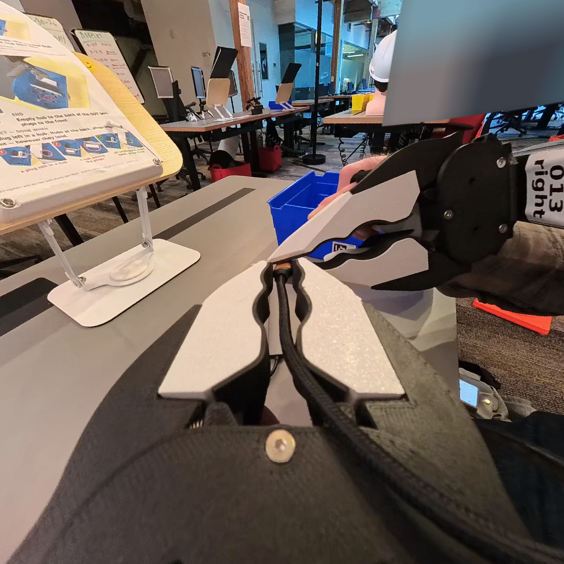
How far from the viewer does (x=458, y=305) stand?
1289mm

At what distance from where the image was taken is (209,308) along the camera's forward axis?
91mm

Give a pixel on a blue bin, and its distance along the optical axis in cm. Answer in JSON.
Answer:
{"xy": [296, 207], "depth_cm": 39.9}

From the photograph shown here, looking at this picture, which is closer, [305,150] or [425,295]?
[425,295]

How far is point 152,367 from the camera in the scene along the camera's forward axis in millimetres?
69

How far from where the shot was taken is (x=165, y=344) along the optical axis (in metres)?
0.077

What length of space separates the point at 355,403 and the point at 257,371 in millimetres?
28

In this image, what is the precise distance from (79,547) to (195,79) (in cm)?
411.1

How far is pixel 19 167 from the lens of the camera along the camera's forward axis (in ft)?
0.922

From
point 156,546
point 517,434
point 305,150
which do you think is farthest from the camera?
point 305,150

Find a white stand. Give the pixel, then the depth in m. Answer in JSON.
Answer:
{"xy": [122, 274], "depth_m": 0.428}

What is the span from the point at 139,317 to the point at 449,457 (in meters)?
0.401

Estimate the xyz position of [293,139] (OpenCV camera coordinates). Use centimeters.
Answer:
(19.2, -248.5, 413.1)

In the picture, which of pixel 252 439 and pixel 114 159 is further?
pixel 114 159

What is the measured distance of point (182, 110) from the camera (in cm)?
287.6

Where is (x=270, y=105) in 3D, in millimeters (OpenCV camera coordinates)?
(-176, -2610, 3502)

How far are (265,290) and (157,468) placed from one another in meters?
0.067

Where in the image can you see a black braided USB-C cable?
(285, 308)

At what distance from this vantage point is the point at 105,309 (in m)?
0.373

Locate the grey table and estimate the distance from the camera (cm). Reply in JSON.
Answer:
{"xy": [76, 381], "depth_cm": 28.2}

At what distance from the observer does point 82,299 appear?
1.288 ft
